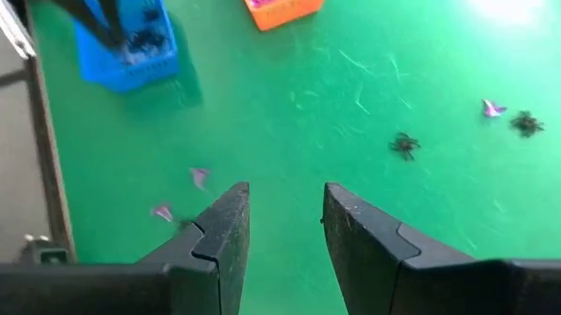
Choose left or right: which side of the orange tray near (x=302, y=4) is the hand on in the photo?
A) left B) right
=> A)
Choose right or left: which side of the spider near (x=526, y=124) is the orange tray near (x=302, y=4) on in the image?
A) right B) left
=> B)
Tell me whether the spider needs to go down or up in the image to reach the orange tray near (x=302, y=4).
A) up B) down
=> A)
